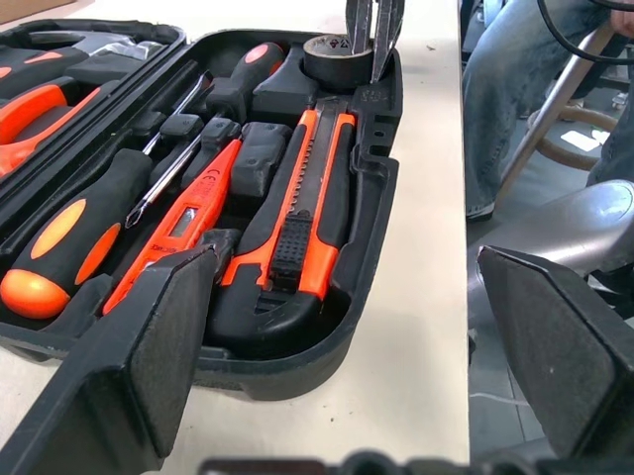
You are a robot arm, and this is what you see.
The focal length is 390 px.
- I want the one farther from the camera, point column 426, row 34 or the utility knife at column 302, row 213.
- Point column 426, row 34.
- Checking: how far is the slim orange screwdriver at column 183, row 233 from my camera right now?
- Roughly 15 centimetres.
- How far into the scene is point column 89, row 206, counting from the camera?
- Roughly 16 centimetres.
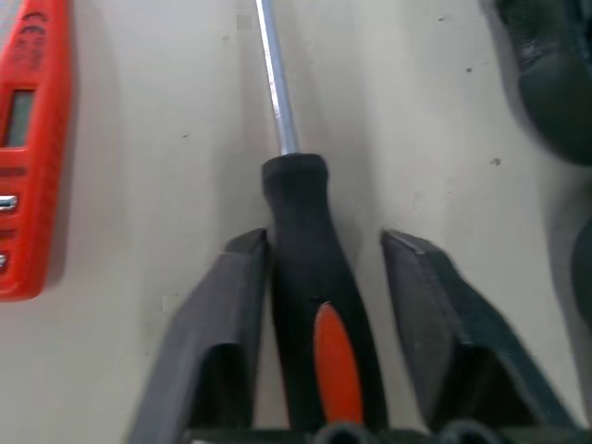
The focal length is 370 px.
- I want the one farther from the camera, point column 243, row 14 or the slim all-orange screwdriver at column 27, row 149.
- Point column 243, row 14.
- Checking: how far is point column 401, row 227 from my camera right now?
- Roughly 11 centimetres.
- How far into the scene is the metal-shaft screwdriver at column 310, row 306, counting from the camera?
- Roughly 8 centimetres.
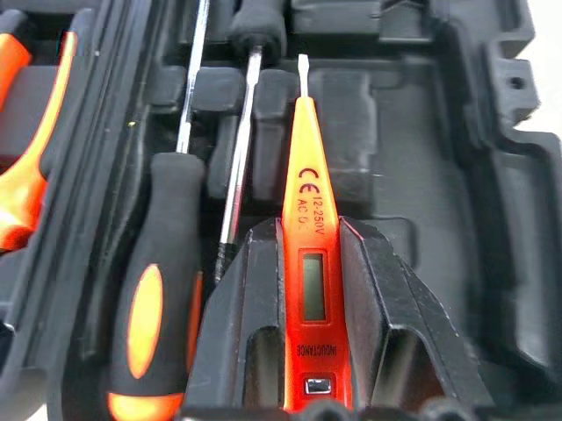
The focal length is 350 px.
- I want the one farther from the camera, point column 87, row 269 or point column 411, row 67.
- Point column 411, row 67.
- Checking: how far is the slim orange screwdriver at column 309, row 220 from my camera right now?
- Roughly 9 centimetres.
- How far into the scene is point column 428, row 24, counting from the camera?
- Roughly 14 centimetres.
